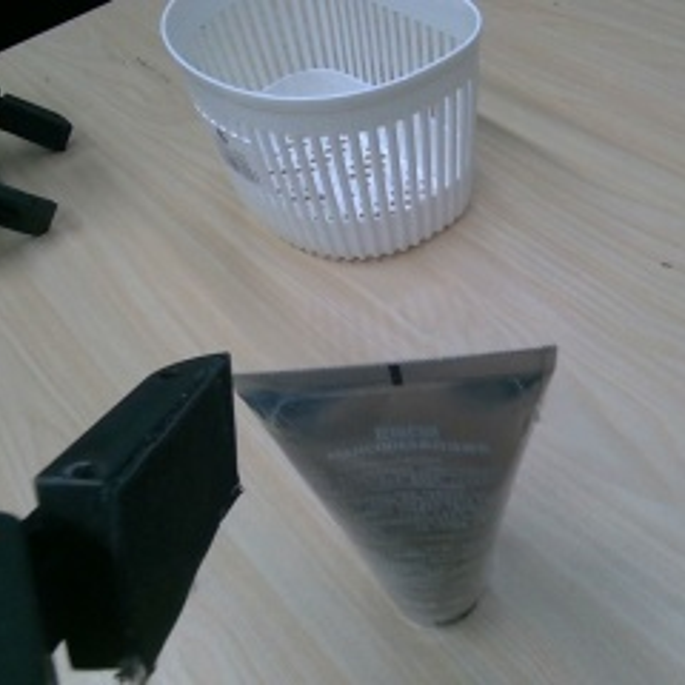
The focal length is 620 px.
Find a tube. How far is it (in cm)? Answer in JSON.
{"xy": [403, 435], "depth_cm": 12.6}
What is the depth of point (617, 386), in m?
0.270
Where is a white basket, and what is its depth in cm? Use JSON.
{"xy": [343, 152], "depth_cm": 26.7}
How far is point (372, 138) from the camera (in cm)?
26.1
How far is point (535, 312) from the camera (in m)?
0.298
